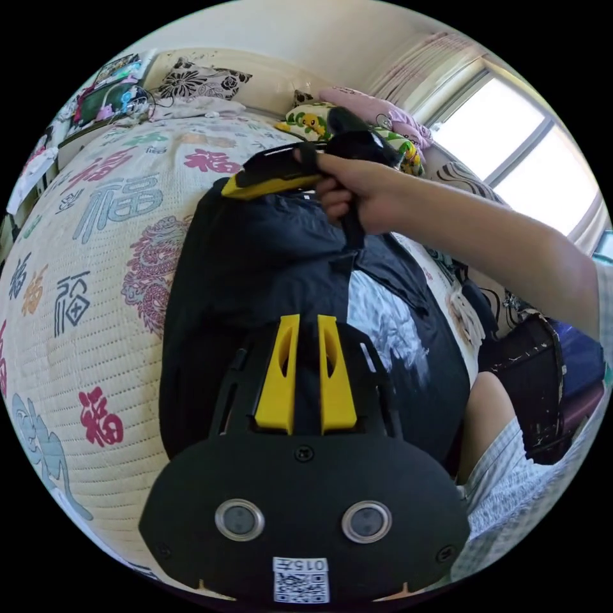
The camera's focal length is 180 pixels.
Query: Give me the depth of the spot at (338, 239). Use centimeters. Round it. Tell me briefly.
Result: Depth: 39 cm.
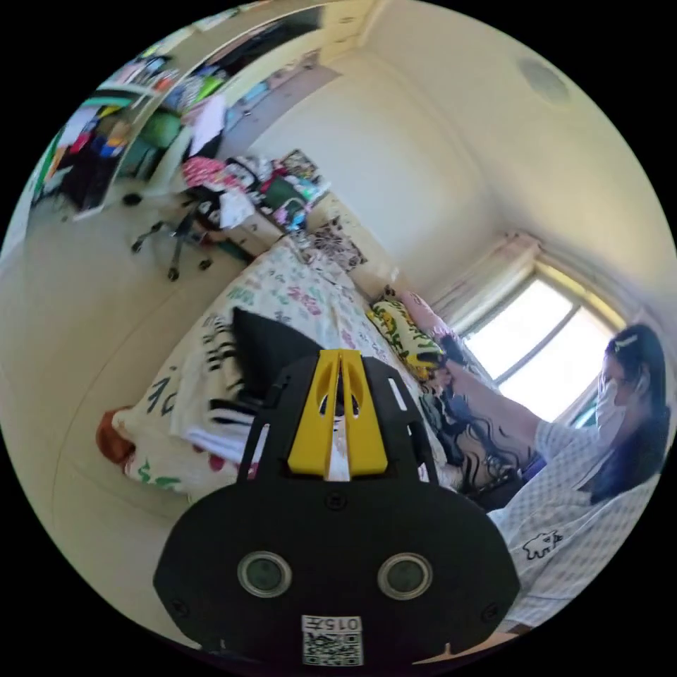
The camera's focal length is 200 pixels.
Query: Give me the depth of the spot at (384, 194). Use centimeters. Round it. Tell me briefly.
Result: Depth: 249 cm.
